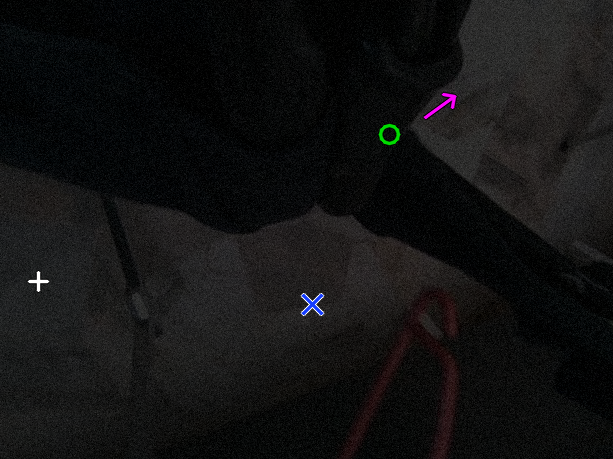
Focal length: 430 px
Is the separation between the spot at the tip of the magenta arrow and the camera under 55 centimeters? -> no
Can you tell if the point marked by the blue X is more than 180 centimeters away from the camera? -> no
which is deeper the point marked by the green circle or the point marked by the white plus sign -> the point marked by the white plus sign
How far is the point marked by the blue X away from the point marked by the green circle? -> around 101.8 centimeters
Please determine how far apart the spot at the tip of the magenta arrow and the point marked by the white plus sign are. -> around 90.9 centimeters
